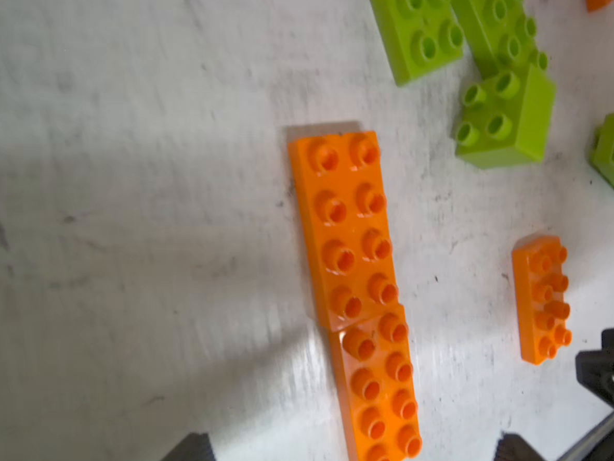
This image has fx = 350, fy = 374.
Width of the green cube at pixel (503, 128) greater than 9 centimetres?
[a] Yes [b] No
[b] No
